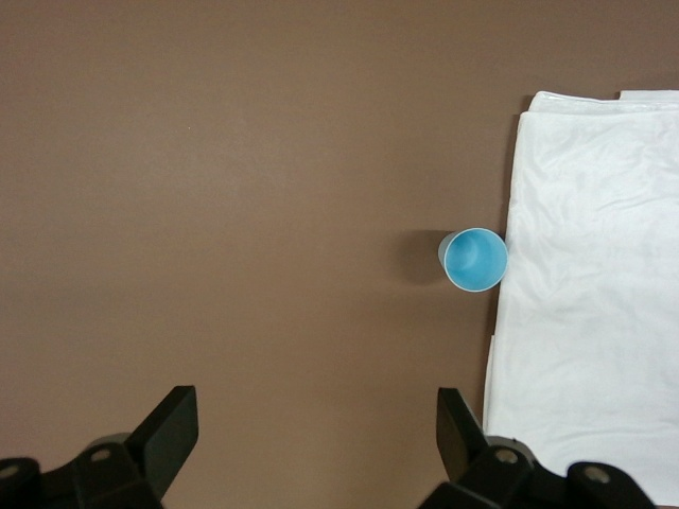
In the actual world, the cloth at (594, 298) is how far from point (427, 483)? Tell me briefly. Answer: Close to 36.5 centimeters.
Tell me the distance between the camera and the cloth at (594, 298). Tell me briefly. Answer: That's 56.7 centimeters.
I'm wondering how far the cup at (474, 260) is from point (309, 455). Tell me briefly. Answer: They're about 37.9 centimeters apart.
Is point (662, 285) more than 140 centimeters from where the picture was taken? Answer yes or no. Answer: No.
Say the depth of the cup at (474, 260). Tell me briefly. Answer: It's roughly 56.0 centimeters from the lens.
